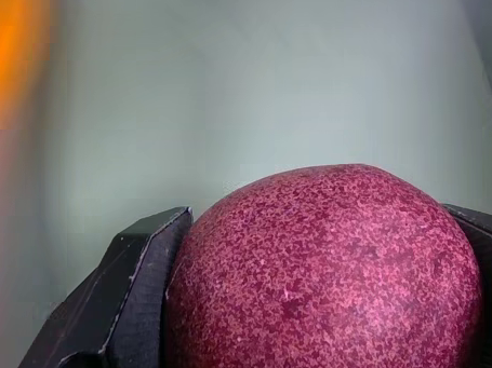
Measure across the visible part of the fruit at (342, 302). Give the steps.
Actual size ≈ 5.4 cm
Opposite edges: (165, 302), (481, 302)
Size in pixels = 481 - 165 = 316 px
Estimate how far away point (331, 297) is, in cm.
6.3
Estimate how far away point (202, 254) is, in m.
0.075
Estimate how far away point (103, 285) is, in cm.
6.7
